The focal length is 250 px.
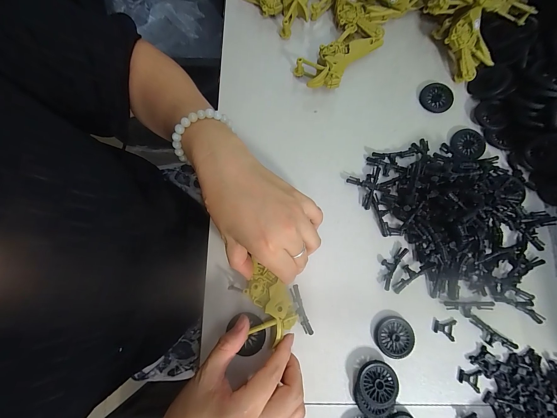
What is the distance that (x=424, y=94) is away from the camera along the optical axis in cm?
30.5

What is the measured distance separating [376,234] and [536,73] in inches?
9.80

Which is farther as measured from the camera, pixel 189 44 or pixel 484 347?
pixel 189 44

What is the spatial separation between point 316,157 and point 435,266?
6.76 inches

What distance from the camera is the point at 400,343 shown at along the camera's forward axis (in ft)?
0.808

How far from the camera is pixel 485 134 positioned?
29.6 centimetres

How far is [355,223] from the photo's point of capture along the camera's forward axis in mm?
274

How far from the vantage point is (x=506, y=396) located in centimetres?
23.8

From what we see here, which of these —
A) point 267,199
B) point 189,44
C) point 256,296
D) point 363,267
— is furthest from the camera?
point 189,44

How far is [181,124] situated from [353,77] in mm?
221

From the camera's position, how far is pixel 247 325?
0.709 feet

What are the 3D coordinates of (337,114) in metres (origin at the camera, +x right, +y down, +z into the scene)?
(0.071, -0.112, 0.296)

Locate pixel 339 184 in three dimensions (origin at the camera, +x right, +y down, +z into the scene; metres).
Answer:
(0.070, -0.027, 0.281)

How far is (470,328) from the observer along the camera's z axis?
25.4 centimetres

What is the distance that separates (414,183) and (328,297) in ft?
0.494

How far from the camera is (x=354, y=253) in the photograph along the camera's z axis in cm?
26.9

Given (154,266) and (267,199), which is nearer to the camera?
(267,199)

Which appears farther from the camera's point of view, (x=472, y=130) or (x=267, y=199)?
(x=472, y=130)

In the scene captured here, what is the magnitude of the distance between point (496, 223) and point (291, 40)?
1.055ft

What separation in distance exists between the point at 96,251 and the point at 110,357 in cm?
12.4

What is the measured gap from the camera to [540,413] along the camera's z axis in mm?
232

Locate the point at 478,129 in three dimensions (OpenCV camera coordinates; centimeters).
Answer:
(24.0, -9.6, 29.8)

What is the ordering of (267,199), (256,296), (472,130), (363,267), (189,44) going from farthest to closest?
(189,44)
(472,130)
(363,267)
(256,296)
(267,199)
